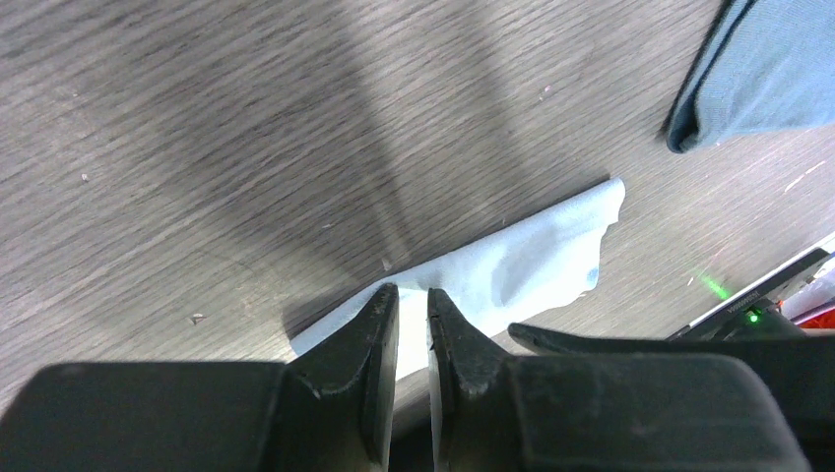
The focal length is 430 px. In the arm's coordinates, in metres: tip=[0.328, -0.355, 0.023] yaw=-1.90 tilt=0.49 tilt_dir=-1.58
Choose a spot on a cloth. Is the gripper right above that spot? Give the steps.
Cloth: at (517, 274)
Where the gripper would land: (407, 285)
Gap right in the picture ≈ 0.048 m
Gap up in the picture ≈ -0.015 m (as if seen from straight overhead; perspective puts the point's pixel above the landing spot)
Picture right, in the arm's axes = (cos(yaw), sin(yaw)) = (cos(-1.90), sin(-1.90)) = (-0.323, -0.946)
Picture up, in the arm's axes = (-sin(yaw), cos(yaw)) = (0.946, -0.323)
Move = gap right * picture right + gap up * picture up = 0.048 * (-0.323, -0.946) + (-0.015) * (0.946, -0.323) = (-0.030, -0.041) m
Target = tip + move = (0.328, -0.355) + (-0.030, -0.041) = (0.298, -0.396) m
Length of the move = sqrt((-0.030)^2 + (-0.041)^2) = 0.051 m
Lined up (within 0.02 m)? 0.051 >= 0.02, so no
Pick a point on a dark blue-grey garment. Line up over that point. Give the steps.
Dark blue-grey garment: at (757, 88)
Where the gripper would land: (407, 285)
Gap right in the picture ≈ 0.146 m
Gap up in the picture ≈ 0.048 m
Picture right, in the arm's axes = (cos(yaw), sin(yaw)) = (cos(-1.90), sin(-1.90)) = (-0.323, -0.946)
Picture up, in the arm's axes = (-sin(yaw), cos(yaw)) = (0.946, -0.323)
Move = gap right * picture right + gap up * picture up = 0.146 * (-0.323, -0.946) + 0.048 * (0.946, -0.323) = (-0.002, -0.154) m
Target = tip + move = (0.328, -0.355) + (-0.002, -0.154) = (0.326, -0.509) m
Length of the move = sqrt((-0.002)^2 + (-0.154)^2) = 0.154 m
Lined up before moving (within 0.02 m)? 0.154 >= 0.02, so no
